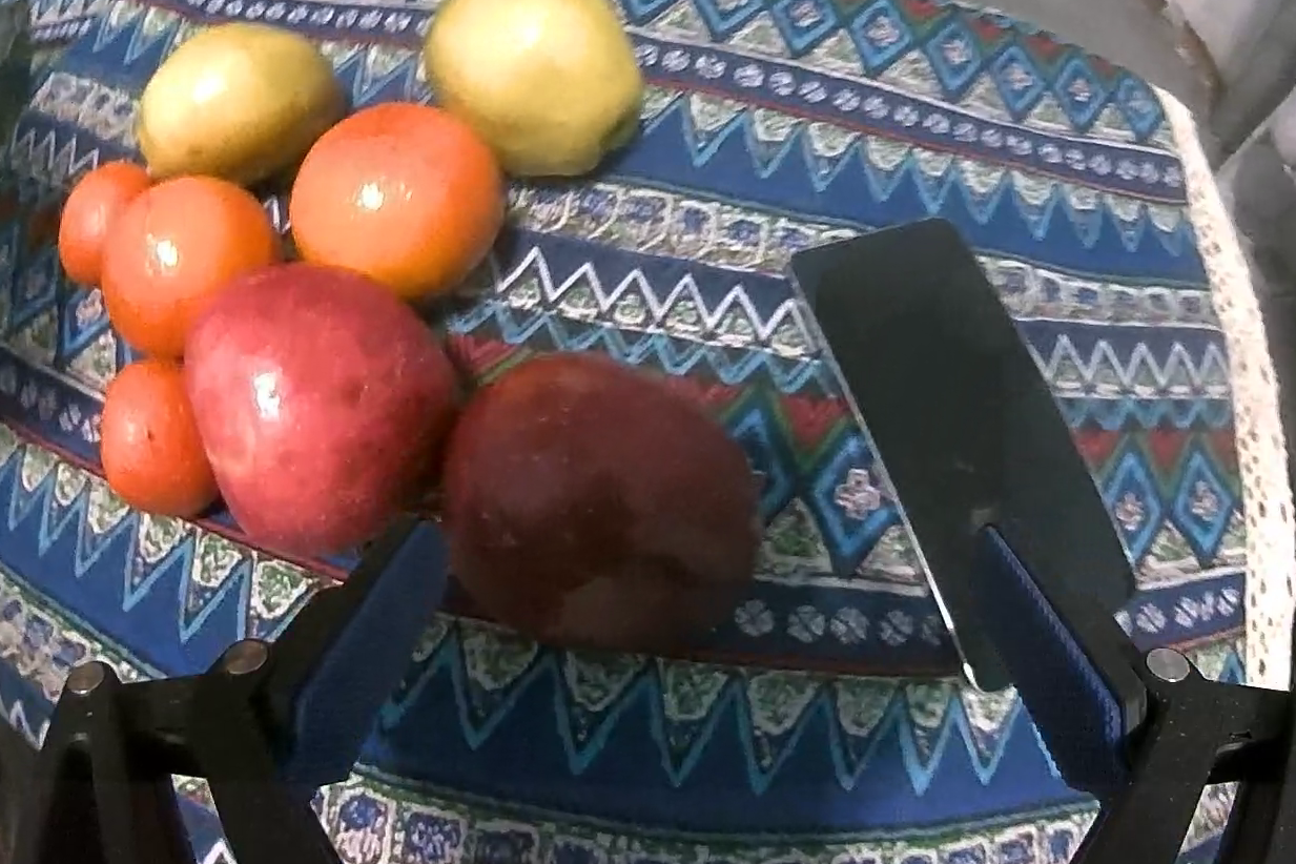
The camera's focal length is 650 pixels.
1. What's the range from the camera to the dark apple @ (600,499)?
122 millimetres
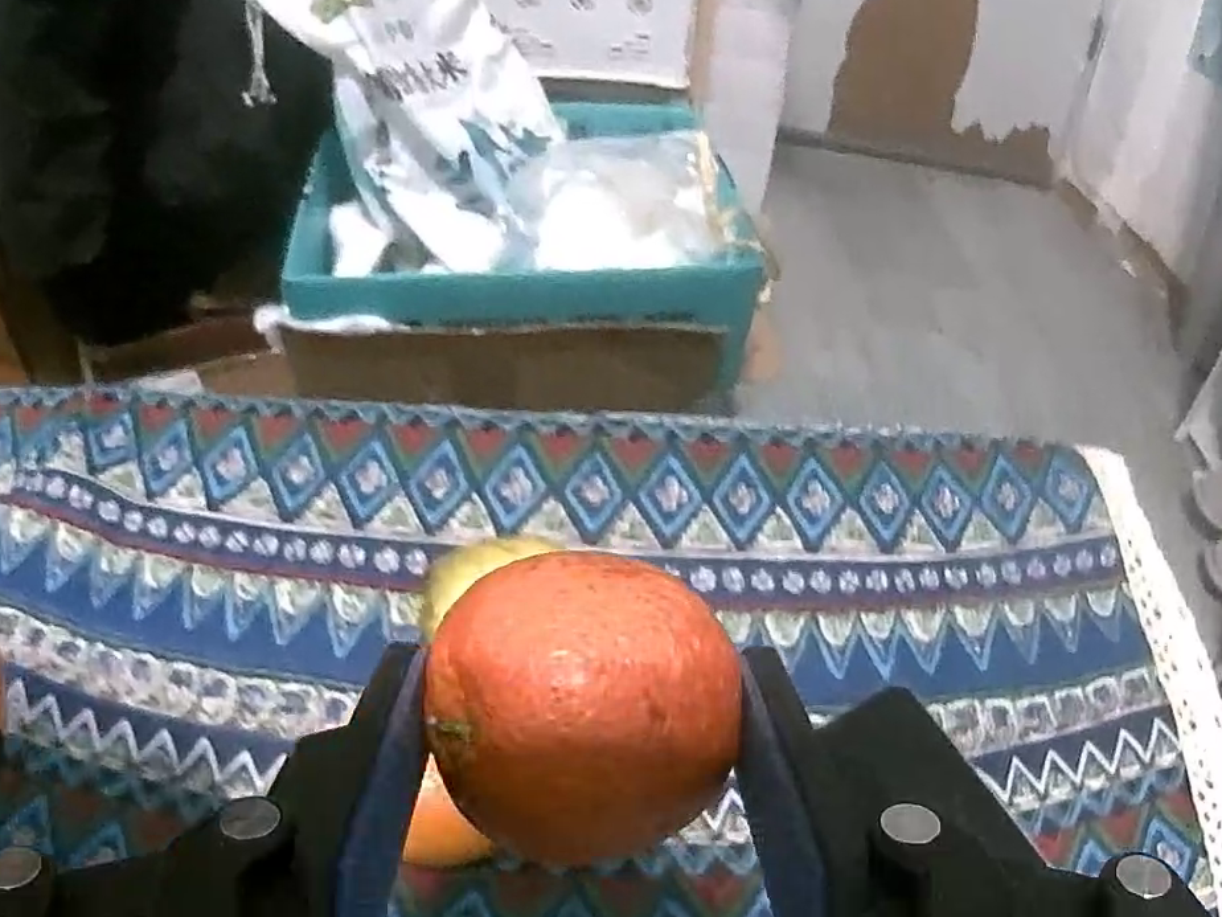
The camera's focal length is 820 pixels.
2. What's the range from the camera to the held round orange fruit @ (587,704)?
95 millimetres
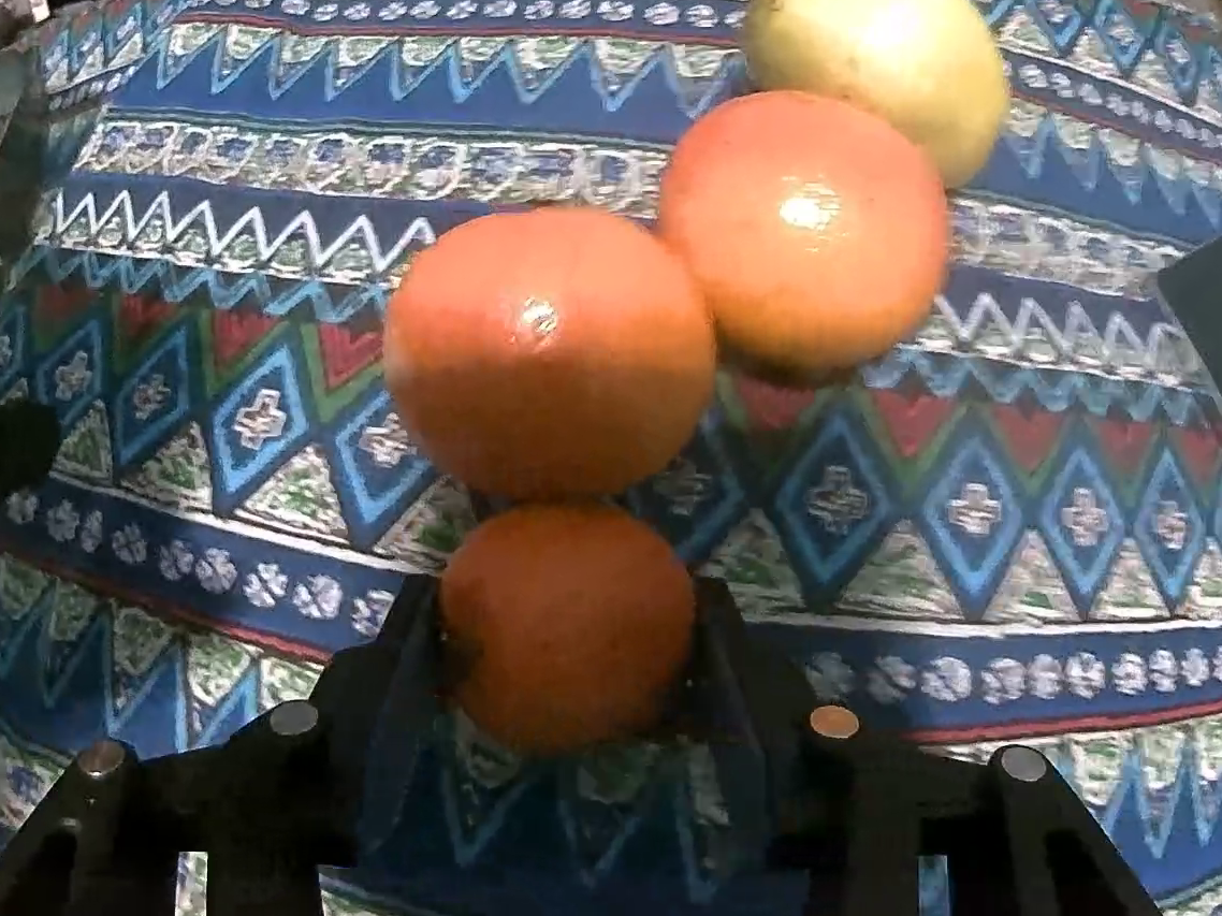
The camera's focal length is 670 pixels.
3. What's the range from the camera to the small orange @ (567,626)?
97 millimetres
